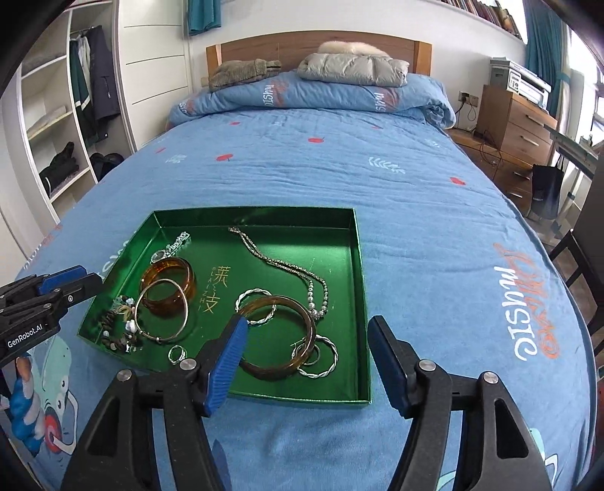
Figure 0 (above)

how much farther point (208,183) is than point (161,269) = 170 mm
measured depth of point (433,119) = 902 mm
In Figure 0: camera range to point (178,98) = 1273 mm
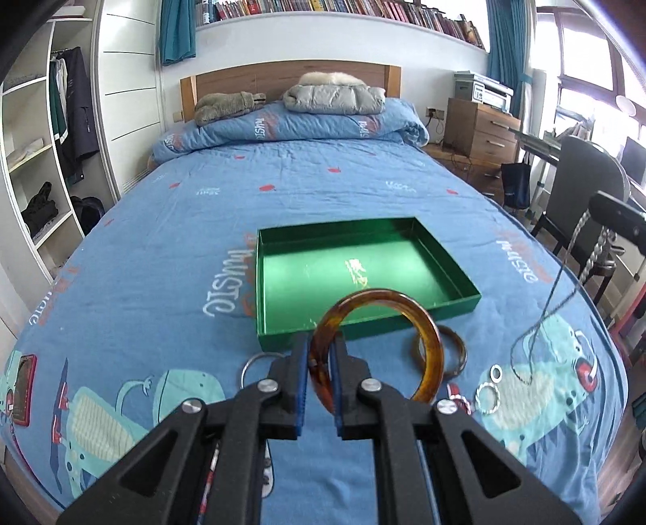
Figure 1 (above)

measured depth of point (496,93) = 1120 mm
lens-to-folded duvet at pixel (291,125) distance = 1112 mm
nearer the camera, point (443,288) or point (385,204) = point (443,288)
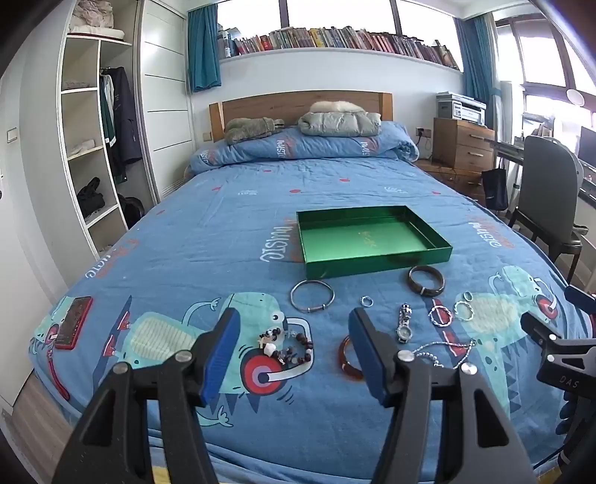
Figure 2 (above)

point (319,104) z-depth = 1394 mm
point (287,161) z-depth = 1366 mm
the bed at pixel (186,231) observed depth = 610 mm
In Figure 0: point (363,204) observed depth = 357 mm
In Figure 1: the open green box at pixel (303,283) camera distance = 361 mm
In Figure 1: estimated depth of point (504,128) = 1209 mm
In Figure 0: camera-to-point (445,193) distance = 398 mm
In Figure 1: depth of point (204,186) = 683 mm
